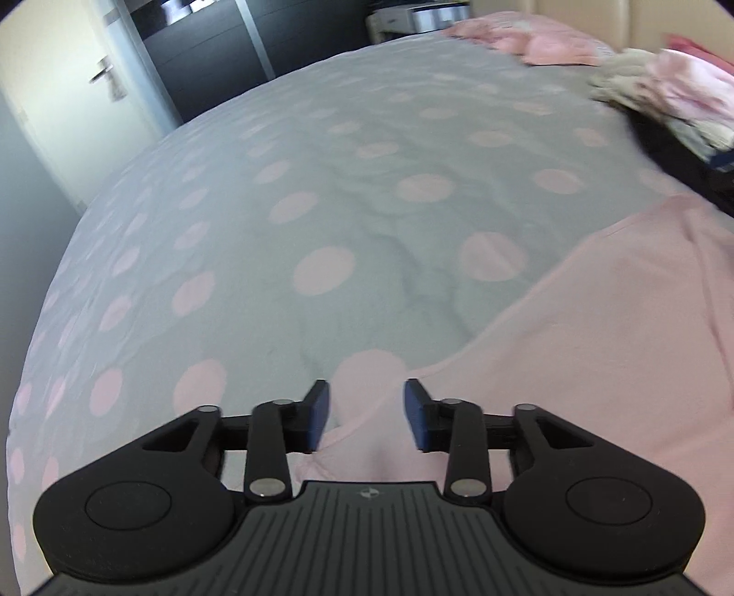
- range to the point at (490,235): 14 inches.
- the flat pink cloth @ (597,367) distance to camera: 9 inches.
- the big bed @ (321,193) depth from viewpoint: 19 inches.
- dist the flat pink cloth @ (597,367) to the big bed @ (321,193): 16 inches.
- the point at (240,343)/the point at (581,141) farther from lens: The point at (581,141).
